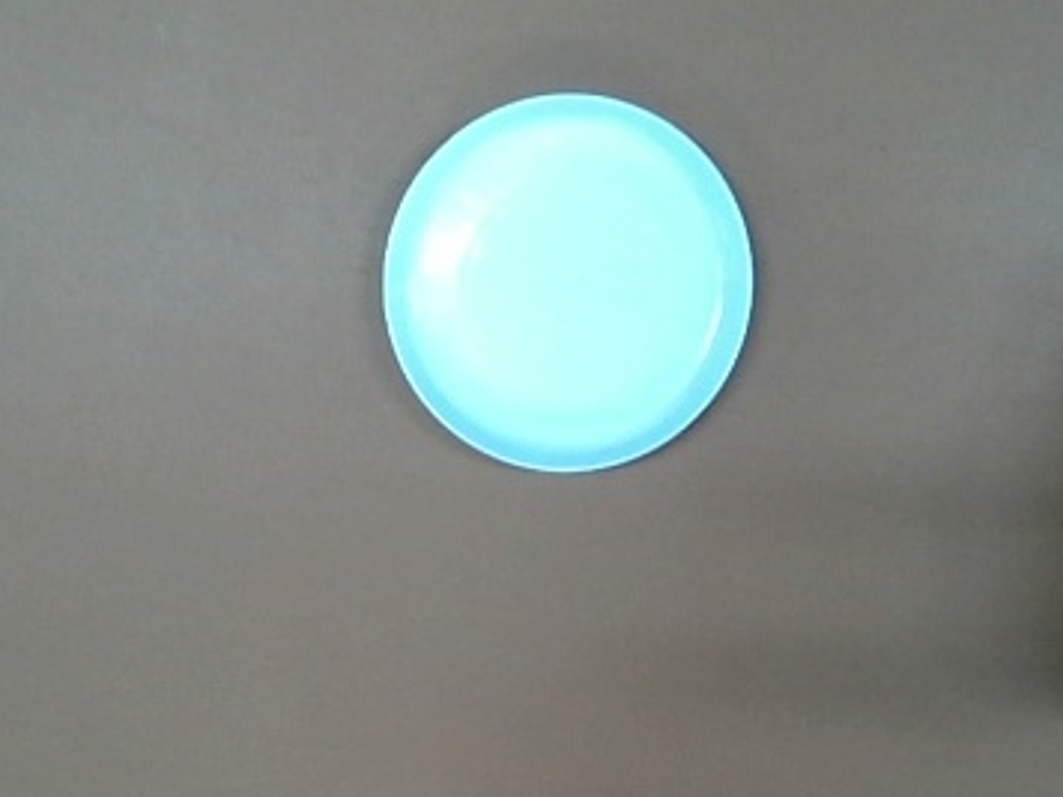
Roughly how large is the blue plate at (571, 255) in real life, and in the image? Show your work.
Physical size ≈ 18.4 cm
Opposite edges: (568, 97), (568, 470)
Apparent size = 470 - 97 = 373 px
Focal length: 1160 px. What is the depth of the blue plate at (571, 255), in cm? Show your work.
Distance from the camera = focal length · physical size / apparent size = 1160 · 18.4 / 373 = 57.2 cm
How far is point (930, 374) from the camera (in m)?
0.596
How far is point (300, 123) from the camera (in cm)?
58.7
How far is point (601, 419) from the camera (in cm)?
60.3
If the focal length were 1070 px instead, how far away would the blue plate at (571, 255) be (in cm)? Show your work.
Distance from the camera = focal length · physical size / apparent size = 1070 · 18.4 / 373 = 52.8 cm
